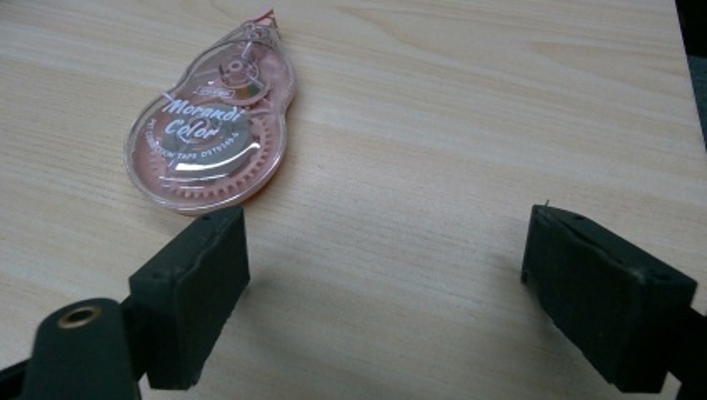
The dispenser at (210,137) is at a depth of 116 mm.
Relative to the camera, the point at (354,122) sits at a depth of 136 mm.
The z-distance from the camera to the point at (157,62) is 155 mm.
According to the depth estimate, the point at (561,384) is 92 mm from the camera.
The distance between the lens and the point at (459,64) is 150 mm.
